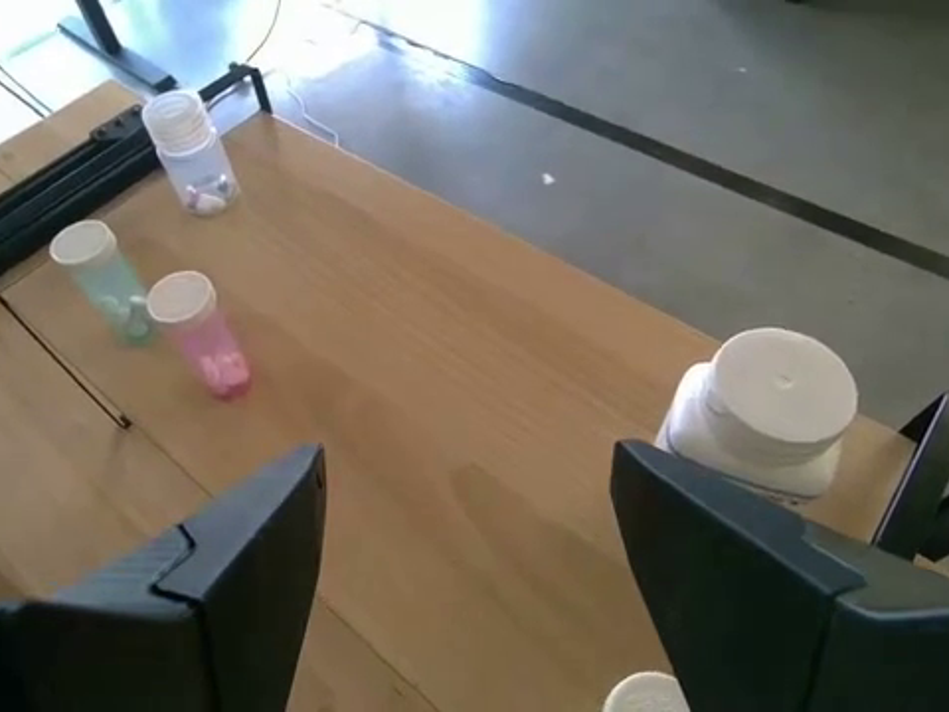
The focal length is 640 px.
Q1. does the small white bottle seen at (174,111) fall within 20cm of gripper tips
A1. No

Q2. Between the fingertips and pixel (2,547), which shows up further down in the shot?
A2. Pixel (2,547)

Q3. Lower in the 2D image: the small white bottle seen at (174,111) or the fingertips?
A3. The fingertips

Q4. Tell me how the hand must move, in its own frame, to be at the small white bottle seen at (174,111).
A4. Left by 13.5cm, up by 5.8cm, forward by 25.1cm

